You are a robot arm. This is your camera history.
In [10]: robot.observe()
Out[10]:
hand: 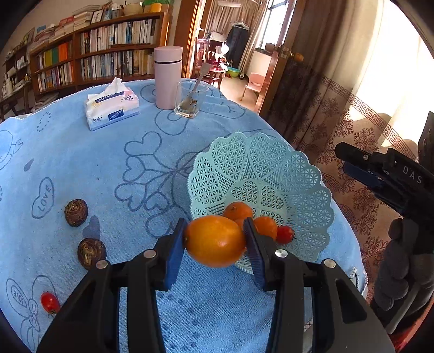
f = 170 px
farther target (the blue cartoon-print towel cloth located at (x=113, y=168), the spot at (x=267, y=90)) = the spot at (x=267, y=90)
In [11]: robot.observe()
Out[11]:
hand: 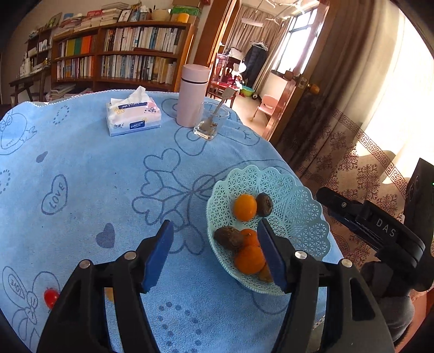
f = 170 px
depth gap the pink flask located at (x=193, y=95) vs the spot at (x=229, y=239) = 14.9 centimetres
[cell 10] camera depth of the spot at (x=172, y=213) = 21.6 centimetres
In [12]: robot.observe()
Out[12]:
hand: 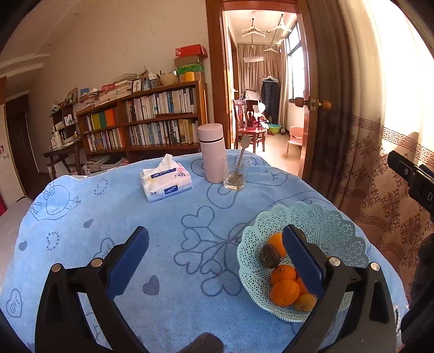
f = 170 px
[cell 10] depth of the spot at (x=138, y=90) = 39.9 centimetres
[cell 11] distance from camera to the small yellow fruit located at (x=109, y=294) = 12.9 centimetres
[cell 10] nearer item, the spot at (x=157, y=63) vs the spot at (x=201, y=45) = the spot at (x=157, y=63)
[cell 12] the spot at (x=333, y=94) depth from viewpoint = 74.8 centimetres
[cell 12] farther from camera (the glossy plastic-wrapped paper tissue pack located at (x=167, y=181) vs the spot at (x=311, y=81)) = the spot at (x=311, y=81)
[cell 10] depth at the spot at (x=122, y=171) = 24.0 centimetres
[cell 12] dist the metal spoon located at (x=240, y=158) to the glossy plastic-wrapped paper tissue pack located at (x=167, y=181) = 20.6 centimetres
